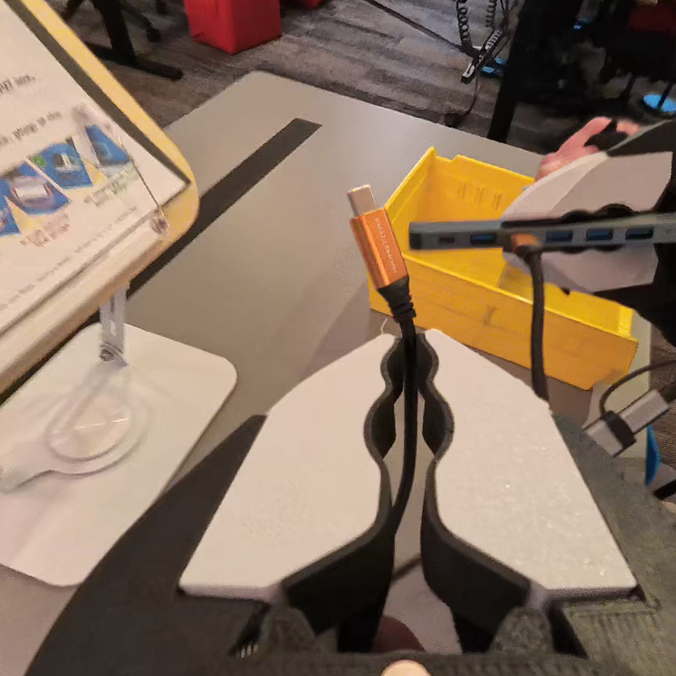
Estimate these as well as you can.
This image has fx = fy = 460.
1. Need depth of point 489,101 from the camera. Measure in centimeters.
I'd say 251.1 cm.
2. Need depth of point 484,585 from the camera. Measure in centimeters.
I'd say 6.1 cm.
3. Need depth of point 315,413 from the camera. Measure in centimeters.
I'd say 9.5 cm.
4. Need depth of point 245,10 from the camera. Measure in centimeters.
I'd say 260.3 cm.
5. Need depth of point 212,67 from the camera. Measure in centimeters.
I'd say 256.9 cm.
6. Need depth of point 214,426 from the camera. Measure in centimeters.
I'd say 44.7 cm.
